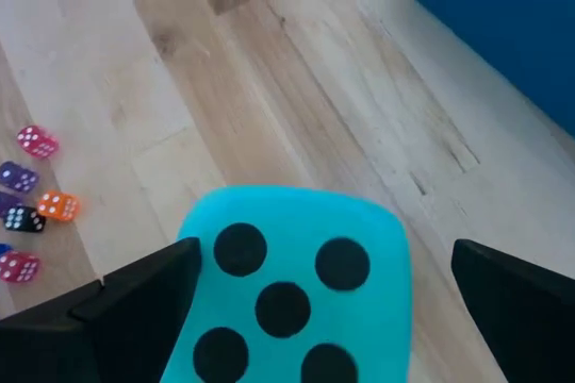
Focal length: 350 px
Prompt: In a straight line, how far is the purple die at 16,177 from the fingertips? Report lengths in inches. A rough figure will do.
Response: approx. 7 in

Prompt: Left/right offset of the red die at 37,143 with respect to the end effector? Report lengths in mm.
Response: 158 mm to the left

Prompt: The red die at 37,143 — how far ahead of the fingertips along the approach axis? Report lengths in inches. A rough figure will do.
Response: approx. 4 in

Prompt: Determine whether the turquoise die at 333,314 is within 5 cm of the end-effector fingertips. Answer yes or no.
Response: yes

